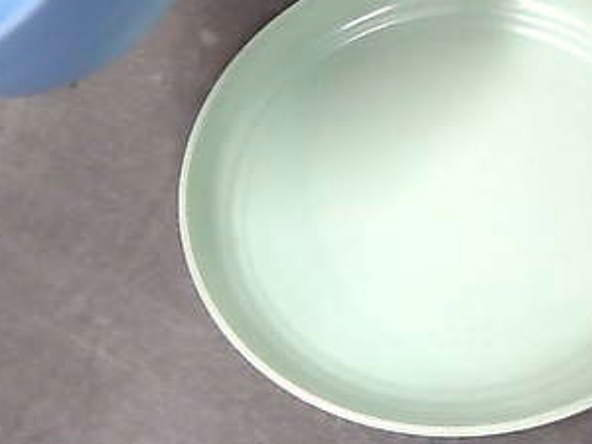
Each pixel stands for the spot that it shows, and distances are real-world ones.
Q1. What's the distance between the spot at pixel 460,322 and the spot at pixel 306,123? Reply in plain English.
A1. Measured in 3D, the distance from the spot at pixel 460,322 to the spot at pixel 306,123 is 10.7 cm.

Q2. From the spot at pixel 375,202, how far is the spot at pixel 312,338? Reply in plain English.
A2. The real-world distance between the spot at pixel 375,202 and the spot at pixel 312,338 is approximately 6.1 cm.

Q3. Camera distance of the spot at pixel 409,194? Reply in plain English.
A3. From where the picture was taken, the spot at pixel 409,194 is about 35.7 cm away.

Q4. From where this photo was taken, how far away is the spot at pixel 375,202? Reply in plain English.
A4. The camera is separated from the spot at pixel 375,202 by 35.8 cm.

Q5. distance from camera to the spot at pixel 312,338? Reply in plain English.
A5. In this image, the depth of the spot at pixel 312,338 is roughly 33.7 cm.

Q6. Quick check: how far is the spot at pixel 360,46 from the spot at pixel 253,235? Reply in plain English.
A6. As the crow flies, the spot at pixel 360,46 to the spot at pixel 253,235 is 9.6 cm.

